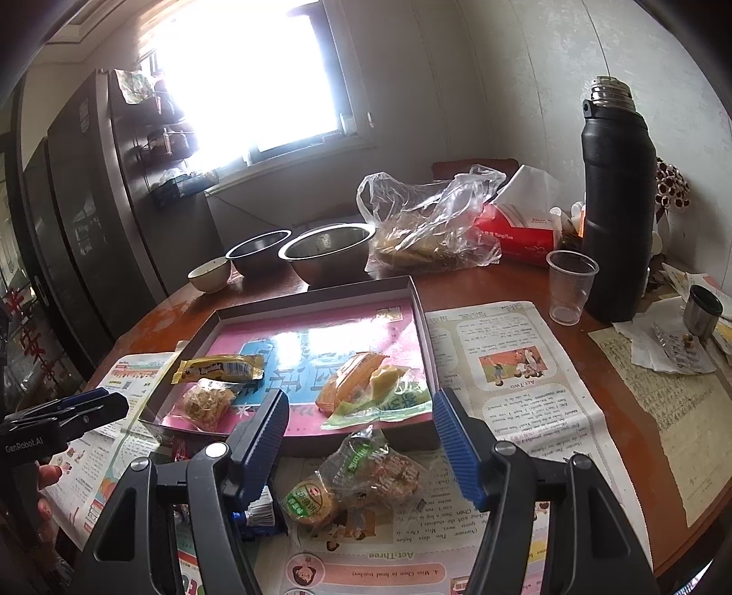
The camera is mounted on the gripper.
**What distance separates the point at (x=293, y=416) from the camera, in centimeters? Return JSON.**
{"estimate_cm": 24.3}

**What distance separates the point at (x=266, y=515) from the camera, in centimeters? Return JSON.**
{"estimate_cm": 14.8}

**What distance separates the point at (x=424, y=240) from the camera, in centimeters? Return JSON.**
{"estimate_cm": 38.2}

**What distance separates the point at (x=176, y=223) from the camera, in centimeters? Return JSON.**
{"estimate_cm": 99.6}

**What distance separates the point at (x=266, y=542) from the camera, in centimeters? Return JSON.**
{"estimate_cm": 14.9}

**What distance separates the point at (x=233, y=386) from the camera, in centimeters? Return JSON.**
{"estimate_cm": 26.8}

